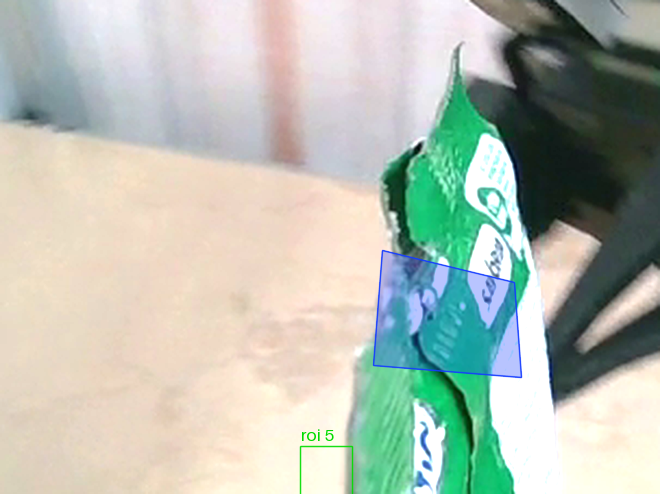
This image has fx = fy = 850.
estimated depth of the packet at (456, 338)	11 cm
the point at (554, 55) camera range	24 cm
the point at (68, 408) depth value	59 cm
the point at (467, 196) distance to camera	13 cm
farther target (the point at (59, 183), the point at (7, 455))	the point at (59, 183)
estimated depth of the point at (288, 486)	55 cm
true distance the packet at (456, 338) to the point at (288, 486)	46 cm
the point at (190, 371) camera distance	62 cm
